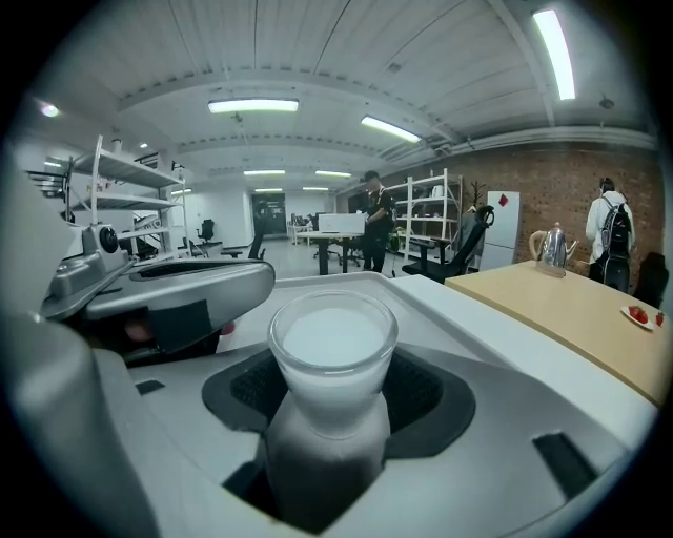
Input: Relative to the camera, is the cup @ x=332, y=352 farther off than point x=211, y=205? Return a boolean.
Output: False
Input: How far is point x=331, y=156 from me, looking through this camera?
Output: About 391.2 cm.
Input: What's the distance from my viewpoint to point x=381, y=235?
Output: About 208.6 cm.
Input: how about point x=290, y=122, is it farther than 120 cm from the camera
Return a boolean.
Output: True
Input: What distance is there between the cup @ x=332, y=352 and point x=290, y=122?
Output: About 357.4 cm.
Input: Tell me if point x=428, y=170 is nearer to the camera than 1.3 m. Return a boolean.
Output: False
